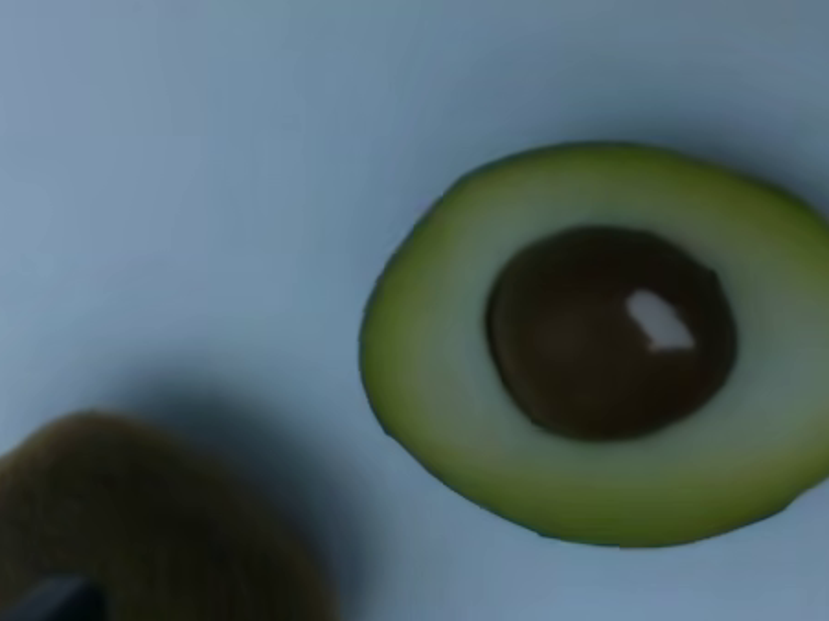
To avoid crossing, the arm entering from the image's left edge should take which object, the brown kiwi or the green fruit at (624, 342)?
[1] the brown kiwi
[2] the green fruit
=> [1]
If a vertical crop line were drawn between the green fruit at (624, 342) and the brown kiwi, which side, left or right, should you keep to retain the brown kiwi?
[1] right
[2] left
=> [2]
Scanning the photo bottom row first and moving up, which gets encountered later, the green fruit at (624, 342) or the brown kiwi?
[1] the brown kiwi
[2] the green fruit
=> [2]
